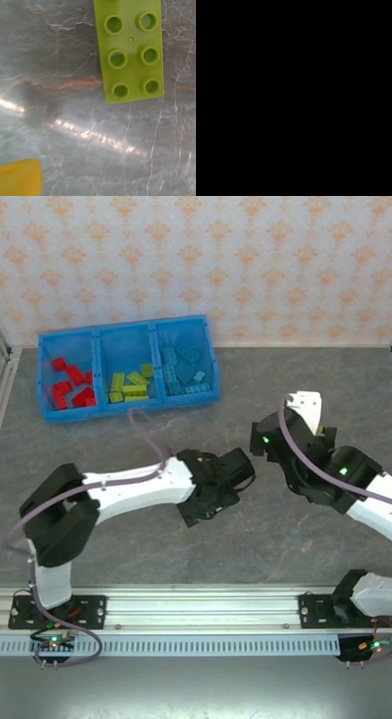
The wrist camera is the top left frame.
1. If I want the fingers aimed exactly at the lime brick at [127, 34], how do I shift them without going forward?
Go 0.0 centimetres right and 4.7 centimetres up.
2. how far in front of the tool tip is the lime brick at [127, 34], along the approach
Estimated 3.8 centimetres.
